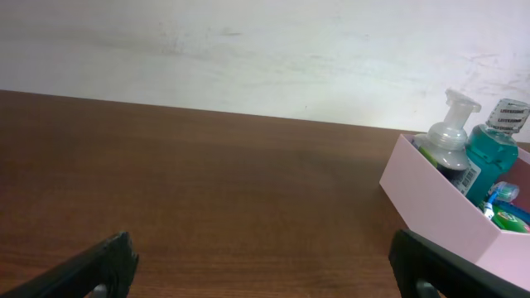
<question>Work out how far the green packet @ (507, 222) is from the camera's viewpoint. (Unit: centimeters) Answer in a sentence.</question>
<answer>It's 35.3 centimetres away.</answer>
<question>how much to nudge the hand left or right for the green packet @ (507, 222)
(Unit: centimeters) Tell me briefly.</question>
<answer>Just about 32.1 centimetres to the right.</answer>
